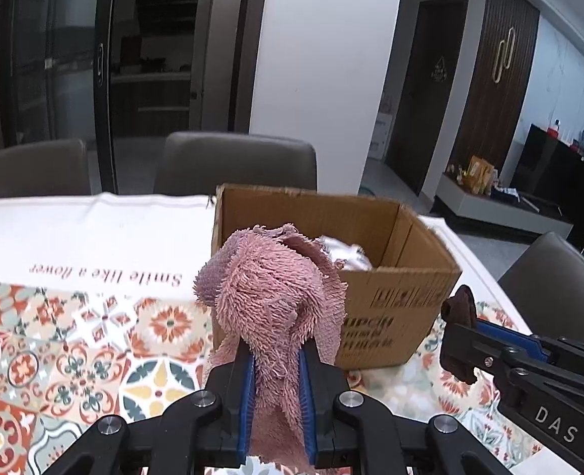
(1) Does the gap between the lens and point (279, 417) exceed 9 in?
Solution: no
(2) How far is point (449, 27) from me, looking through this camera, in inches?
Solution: The camera is 86.4 in from point (449, 27).
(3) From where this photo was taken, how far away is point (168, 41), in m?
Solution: The camera is 2.816 m from point (168, 41).
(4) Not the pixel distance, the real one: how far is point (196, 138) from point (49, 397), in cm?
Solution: It's about 59.7 cm.
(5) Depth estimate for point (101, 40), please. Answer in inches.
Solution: Point (101, 40) sits about 41.6 in away.
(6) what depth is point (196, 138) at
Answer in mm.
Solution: Approximately 665 mm.
